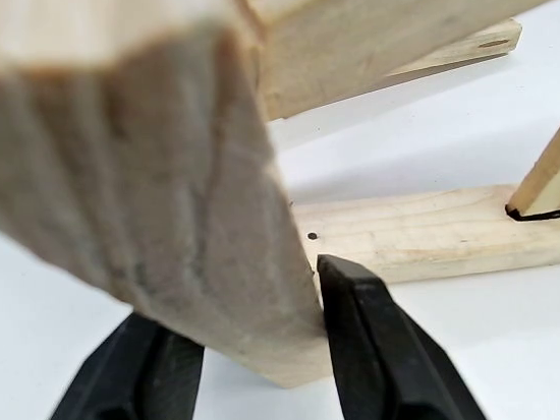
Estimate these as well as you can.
Operator: Determine the distance from the surface at (79, 118) to the surface at (503, 213). A rough figure will do. Reply in plain English.
Robot: My estimate is 7 in.
Operator: Determine the distance from the surface at (378, 306) to the surface at (172, 360). A rough figure will do. Reply in plain English.
Robot: My estimate is 2 in.
Operator: Determine the distance from the surface at (327, 288) to the surface at (134, 187). A rough figure will do. Reply in plain English.
Robot: My estimate is 2 in.
